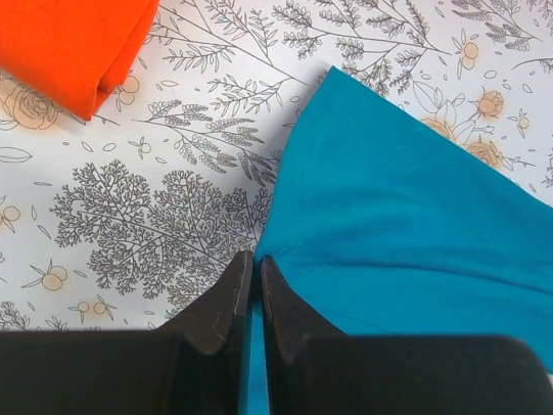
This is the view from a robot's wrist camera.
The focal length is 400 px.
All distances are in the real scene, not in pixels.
- distance from the spot at pixel 209,312 to the spot at pixel 99,117: 174 millimetres.
- lens-to-spot at pixel 408,3 distance: 260 millimetres.
- greater camera distance (the spot at pixel 514,212, the spot at pixel 99,117): The spot at pixel 514,212.
- camera depth of the spot at pixel 177,10: 227 millimetres.
- depth of the spot at pixel 26,230: 215 millimetres.
- the spot at pixel 209,312 camera range: 89 millimetres.
